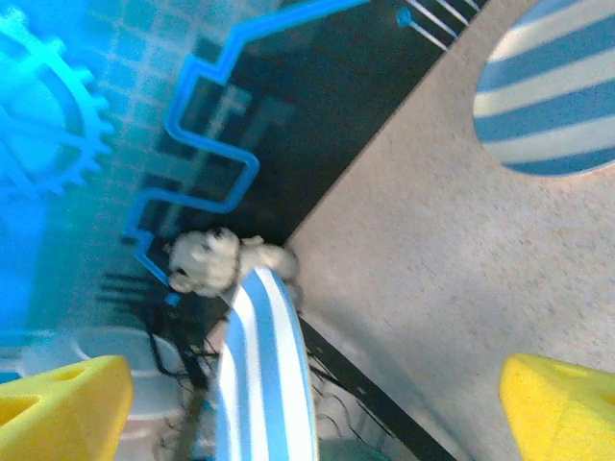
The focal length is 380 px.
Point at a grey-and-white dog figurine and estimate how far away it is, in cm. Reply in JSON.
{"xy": [207, 259], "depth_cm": 60.1}
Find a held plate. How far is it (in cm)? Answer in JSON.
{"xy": [264, 375], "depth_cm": 21.0}
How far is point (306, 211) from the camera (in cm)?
69.0
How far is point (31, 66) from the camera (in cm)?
40.1
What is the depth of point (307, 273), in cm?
67.3
